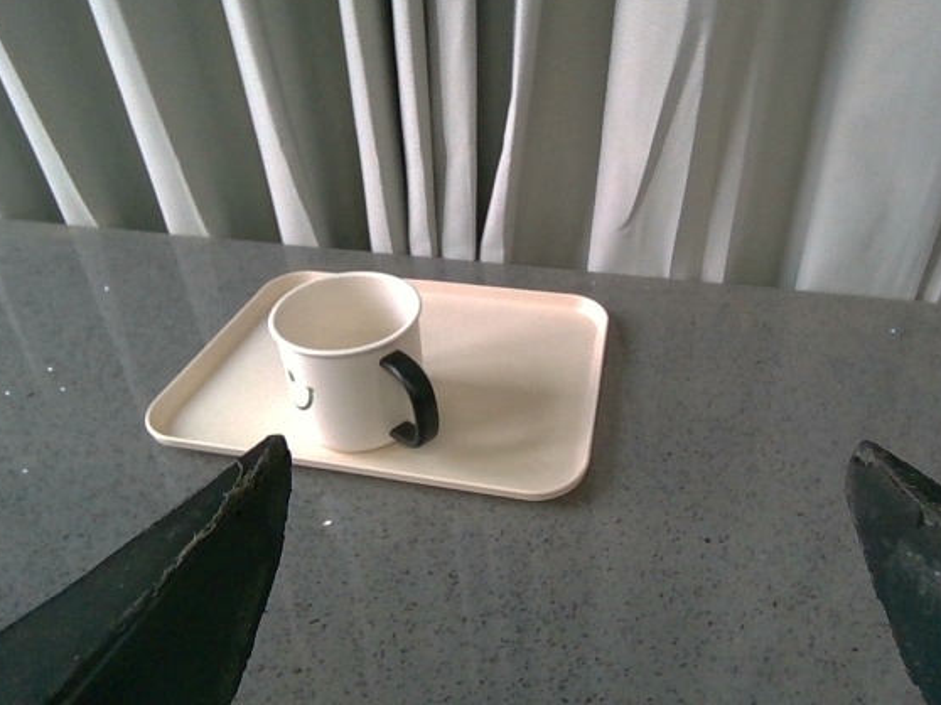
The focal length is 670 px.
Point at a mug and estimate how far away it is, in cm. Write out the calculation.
Pixel: (343, 329)
Edges: (338, 273), (366, 449)
Span in pixels = sqrt((366 - 338)^2 + (449 - 273)^2) = 178 px
Actual span ≈ 12.1 cm
Depth = focal length * actual span / span in pixels = 670 * 12.1 / 178 = 45.5 cm
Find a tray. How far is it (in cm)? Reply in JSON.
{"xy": [511, 355], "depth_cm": 52.8}
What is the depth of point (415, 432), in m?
0.406
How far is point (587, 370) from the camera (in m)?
0.512
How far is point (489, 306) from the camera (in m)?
0.591
